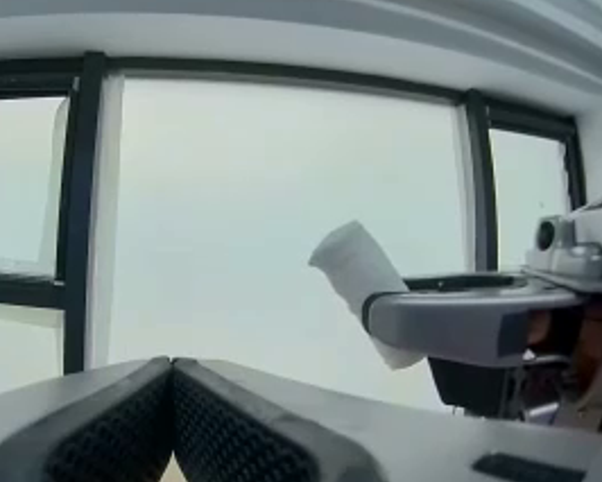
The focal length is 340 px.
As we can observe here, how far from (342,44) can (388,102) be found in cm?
41.8

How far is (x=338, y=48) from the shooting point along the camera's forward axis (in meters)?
1.144

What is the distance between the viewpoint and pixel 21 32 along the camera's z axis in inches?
28.37

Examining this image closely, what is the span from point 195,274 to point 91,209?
435mm

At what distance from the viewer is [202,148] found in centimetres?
117.8

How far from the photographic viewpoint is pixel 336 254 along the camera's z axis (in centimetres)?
20.2

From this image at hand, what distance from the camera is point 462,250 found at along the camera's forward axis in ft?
5.239

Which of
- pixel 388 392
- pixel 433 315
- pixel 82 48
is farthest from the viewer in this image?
pixel 388 392

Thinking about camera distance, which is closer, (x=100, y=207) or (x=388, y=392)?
(x=100, y=207)

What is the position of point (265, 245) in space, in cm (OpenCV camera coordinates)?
(-12.4, 1.7, 126.4)

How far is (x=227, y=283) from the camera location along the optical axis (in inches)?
47.86

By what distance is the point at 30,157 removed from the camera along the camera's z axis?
927mm

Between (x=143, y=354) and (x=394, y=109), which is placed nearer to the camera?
(x=143, y=354)

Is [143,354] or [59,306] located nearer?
[59,306]

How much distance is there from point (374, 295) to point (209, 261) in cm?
106.2

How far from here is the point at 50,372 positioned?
3.148 feet

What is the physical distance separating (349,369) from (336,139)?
0.899 meters

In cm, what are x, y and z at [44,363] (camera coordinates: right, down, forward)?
(-85.7, 47.4, 95.0)

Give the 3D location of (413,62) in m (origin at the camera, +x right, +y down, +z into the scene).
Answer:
(0.463, -0.653, 1.269)

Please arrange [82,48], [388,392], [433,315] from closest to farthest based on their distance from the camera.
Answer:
[433,315], [82,48], [388,392]

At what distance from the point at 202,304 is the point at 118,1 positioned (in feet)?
3.466

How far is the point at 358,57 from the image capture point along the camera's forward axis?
122.3 centimetres

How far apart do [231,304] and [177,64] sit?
91.5 cm
